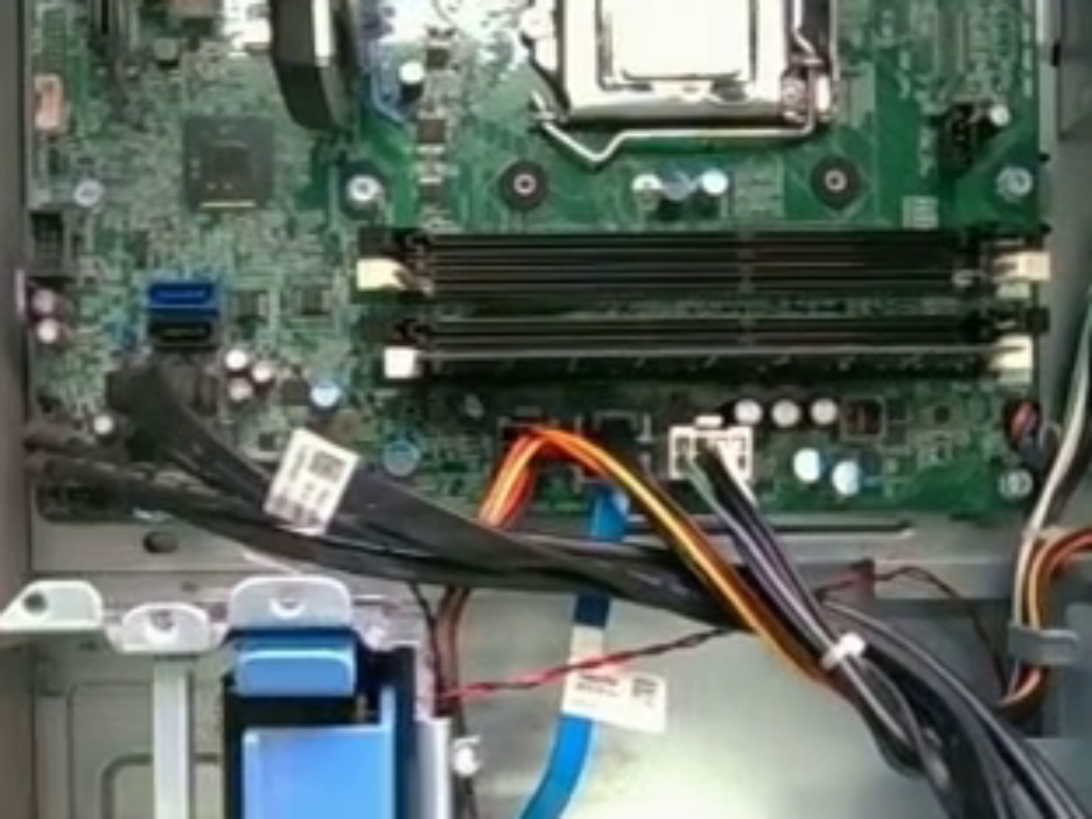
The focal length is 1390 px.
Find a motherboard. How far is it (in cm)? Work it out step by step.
Position in the image: (502, 82)
Opposite edges: (33, 124), (1037, 124)
Apparent size = 1037 - 33 = 1004 px
Actual size ≈ 24.1 cm
Depth = focal length · actual size / apparent size = 1390 · 24.1 / 1004 = 33.4 cm
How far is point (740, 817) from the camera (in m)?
0.357
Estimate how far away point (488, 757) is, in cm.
34.8
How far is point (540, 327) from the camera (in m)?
0.323
